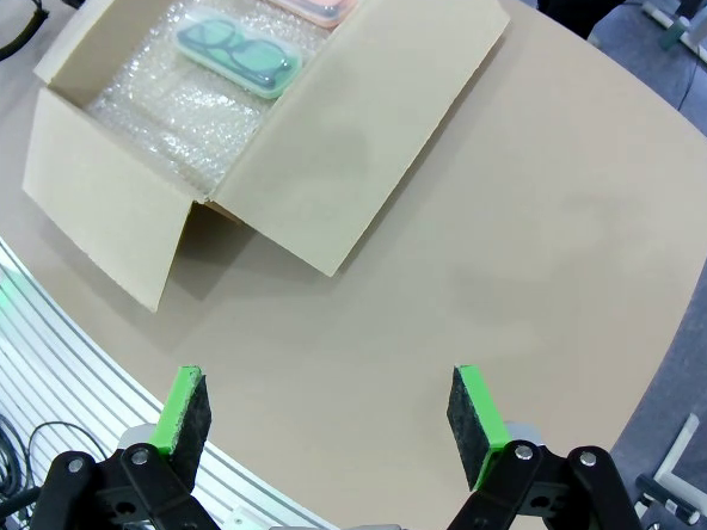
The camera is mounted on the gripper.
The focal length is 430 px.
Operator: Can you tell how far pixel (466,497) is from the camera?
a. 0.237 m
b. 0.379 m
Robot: b
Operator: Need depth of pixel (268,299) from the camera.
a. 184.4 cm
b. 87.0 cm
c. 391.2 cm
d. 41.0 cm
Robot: d
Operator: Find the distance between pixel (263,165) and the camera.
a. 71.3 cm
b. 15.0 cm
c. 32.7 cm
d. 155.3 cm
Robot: c
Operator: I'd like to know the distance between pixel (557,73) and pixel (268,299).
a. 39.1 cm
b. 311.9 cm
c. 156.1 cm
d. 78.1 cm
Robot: a
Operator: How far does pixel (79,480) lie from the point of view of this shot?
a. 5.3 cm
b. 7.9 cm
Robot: b
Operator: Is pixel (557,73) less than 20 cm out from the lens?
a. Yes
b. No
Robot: b
